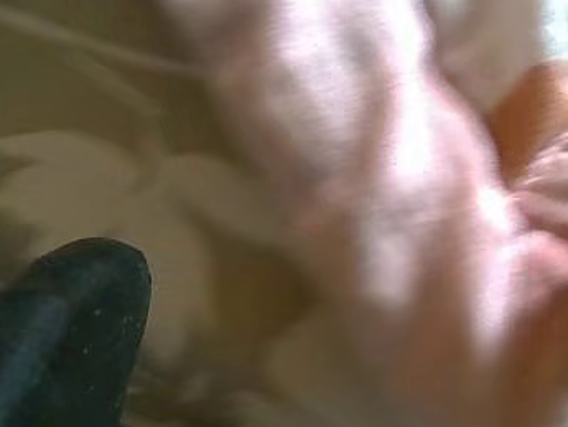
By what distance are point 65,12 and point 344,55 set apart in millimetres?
80

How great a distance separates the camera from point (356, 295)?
0.365 feet

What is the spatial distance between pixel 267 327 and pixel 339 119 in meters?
0.058

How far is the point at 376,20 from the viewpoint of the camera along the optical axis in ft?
0.372

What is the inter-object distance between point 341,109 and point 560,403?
6.0 centimetres

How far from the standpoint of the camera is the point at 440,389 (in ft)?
0.346

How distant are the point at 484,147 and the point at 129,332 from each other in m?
0.065

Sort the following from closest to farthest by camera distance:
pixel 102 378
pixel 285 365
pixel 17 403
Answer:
pixel 17 403 < pixel 102 378 < pixel 285 365

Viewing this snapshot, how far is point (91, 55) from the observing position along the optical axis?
15.8 centimetres

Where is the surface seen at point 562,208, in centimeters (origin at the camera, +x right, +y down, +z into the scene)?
(4.7, -0.1, 10.7)

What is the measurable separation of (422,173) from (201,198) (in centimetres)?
5.8

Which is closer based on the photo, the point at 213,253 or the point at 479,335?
the point at 479,335

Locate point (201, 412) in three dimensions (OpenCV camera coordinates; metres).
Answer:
(-0.023, 0.055, 0.182)

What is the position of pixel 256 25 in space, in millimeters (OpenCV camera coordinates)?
(-5, -31, 111)

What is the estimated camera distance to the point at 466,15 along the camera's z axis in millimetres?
117

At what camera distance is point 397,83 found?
112 mm

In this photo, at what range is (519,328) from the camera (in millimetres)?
102

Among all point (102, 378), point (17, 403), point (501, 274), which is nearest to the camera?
point (17, 403)

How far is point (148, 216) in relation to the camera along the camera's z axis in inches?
6.30

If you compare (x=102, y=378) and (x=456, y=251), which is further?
(x=456, y=251)

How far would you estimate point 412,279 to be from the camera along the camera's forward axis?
0.106 metres

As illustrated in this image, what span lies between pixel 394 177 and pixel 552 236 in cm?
2.8

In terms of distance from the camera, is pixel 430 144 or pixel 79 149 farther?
pixel 79 149
